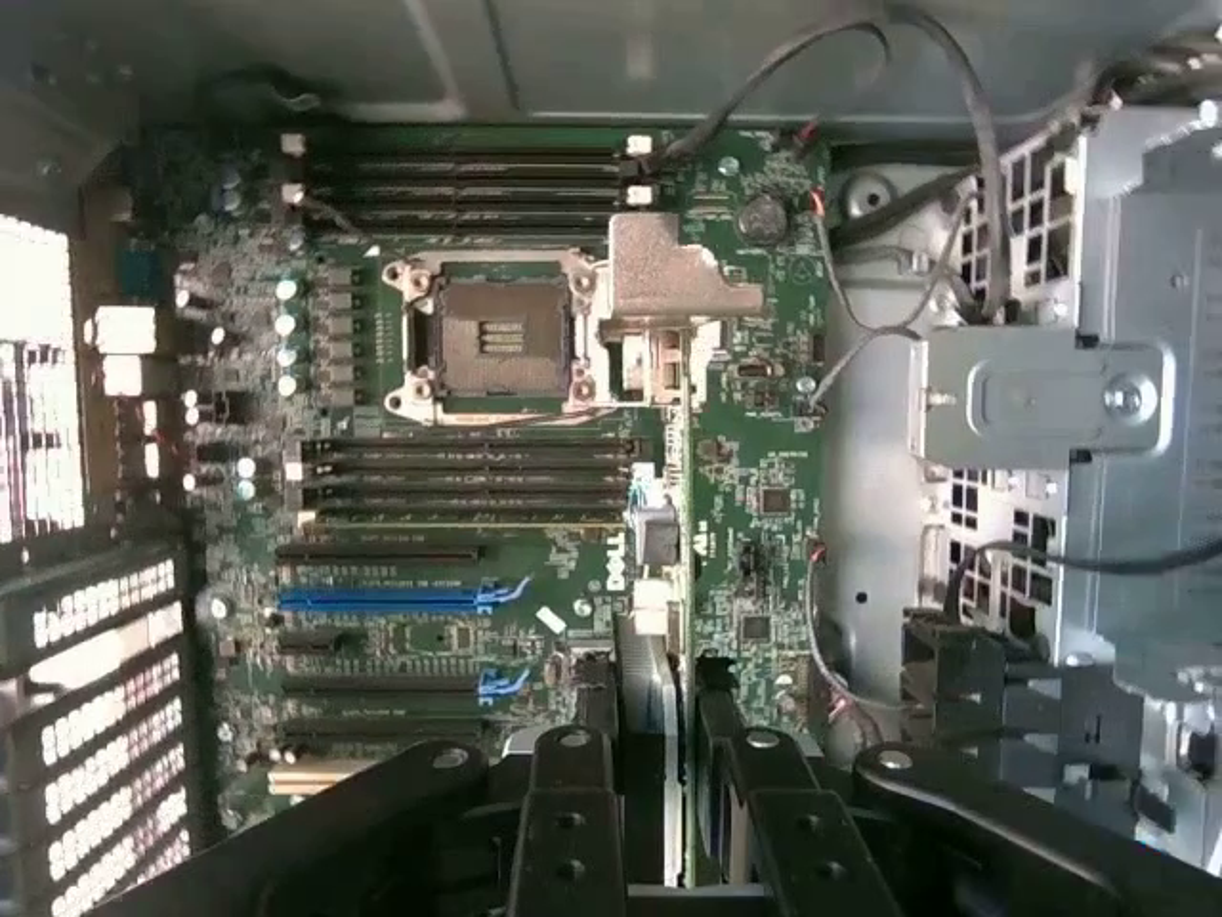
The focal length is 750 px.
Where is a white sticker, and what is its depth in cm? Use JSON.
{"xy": [548, 619], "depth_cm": 34.2}
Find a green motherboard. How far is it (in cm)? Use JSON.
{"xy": [440, 511], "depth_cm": 33.4}
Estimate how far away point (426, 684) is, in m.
0.341
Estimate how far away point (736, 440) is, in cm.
33.7
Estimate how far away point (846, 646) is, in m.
0.356
